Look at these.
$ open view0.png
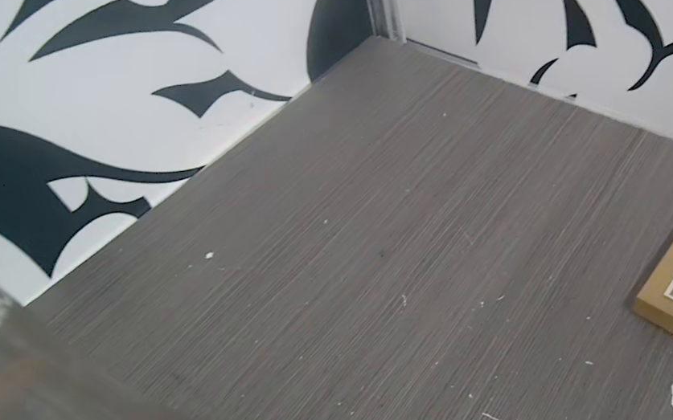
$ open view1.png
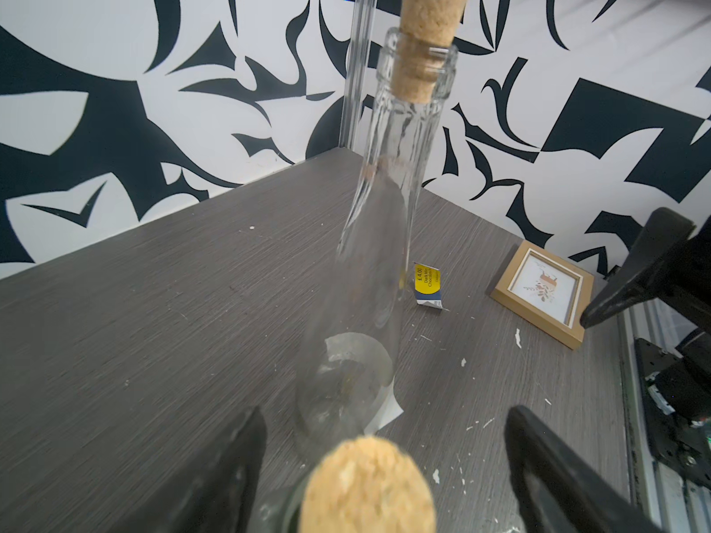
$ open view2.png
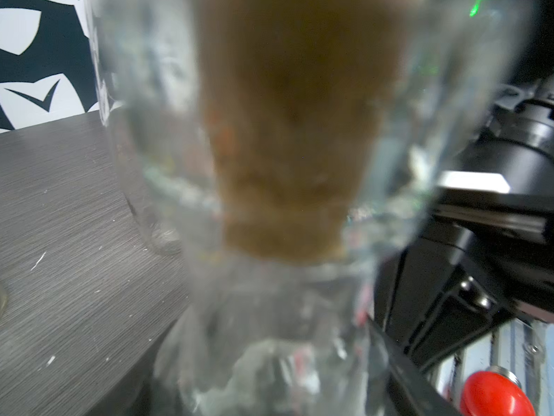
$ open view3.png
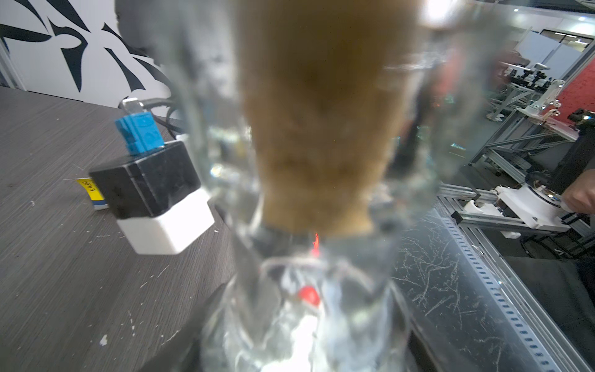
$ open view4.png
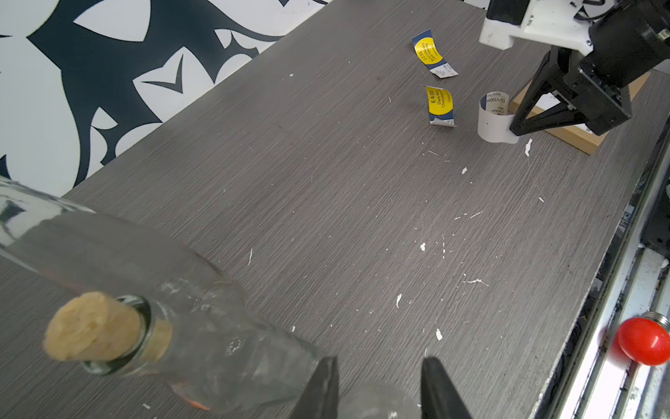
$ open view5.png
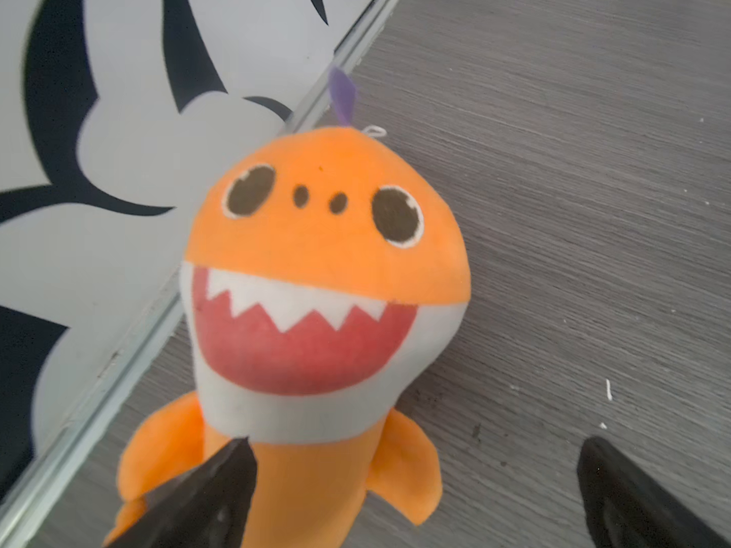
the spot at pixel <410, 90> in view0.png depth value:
72.0 cm
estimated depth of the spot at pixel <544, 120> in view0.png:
62.4 cm
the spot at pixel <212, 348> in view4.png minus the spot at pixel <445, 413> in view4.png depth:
10.3 cm
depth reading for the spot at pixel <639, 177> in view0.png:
52.8 cm
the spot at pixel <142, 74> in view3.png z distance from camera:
60.5 cm
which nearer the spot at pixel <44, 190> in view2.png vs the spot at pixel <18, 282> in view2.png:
the spot at pixel <18, 282> in view2.png
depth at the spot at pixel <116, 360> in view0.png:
53.0 cm
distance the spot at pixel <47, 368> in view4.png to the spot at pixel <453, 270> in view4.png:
51.9 cm
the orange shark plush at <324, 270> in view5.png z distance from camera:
11.3 cm
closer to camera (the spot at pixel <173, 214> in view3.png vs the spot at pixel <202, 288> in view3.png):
the spot at pixel <173, 214> in view3.png
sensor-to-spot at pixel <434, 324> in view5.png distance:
12.8 cm
